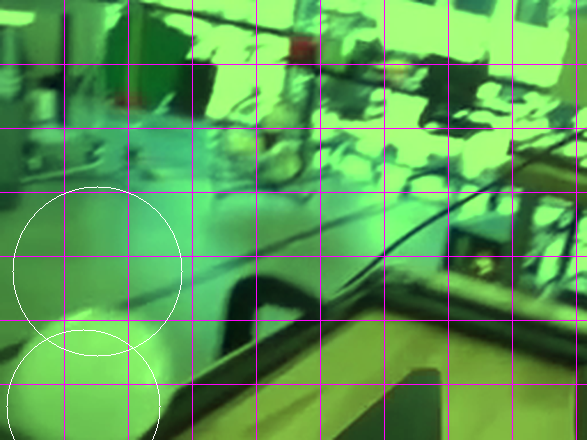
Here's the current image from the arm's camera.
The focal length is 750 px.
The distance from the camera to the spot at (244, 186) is 15.5 ft.
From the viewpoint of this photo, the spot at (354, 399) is 1.9 ft away.
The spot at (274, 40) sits 15.2 ft from the camera.
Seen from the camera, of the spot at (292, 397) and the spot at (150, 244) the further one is the spot at (150, 244).
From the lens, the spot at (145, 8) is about 16.2 ft away.
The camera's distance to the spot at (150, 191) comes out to 14.7 ft.
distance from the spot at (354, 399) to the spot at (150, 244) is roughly 10.1 ft
